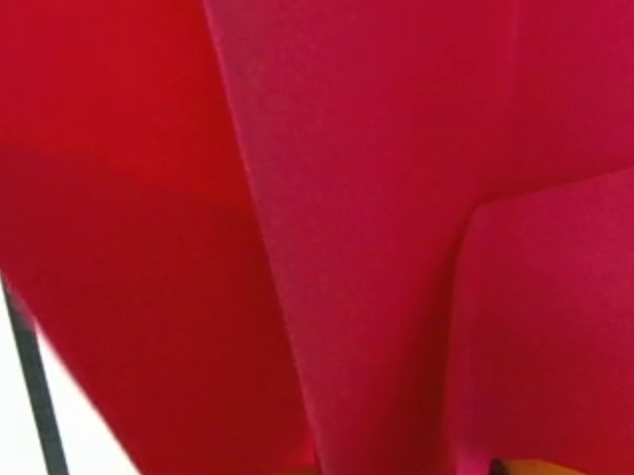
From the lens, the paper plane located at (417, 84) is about 73 millimeters away.
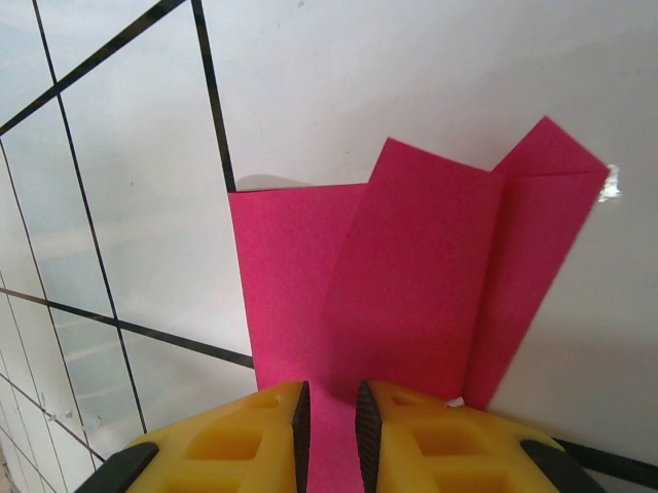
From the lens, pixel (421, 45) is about 66 millimeters away.
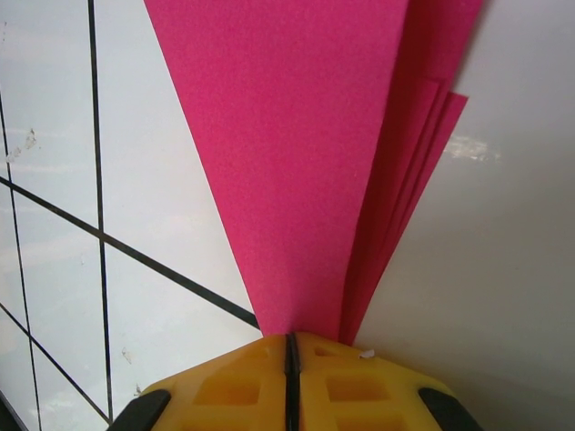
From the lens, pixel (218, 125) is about 90 millimeters away.
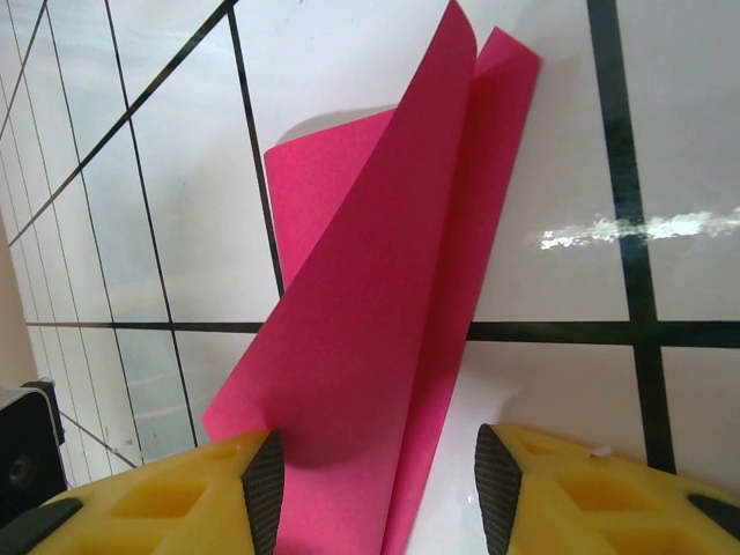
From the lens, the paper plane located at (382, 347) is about 94 millimeters away.
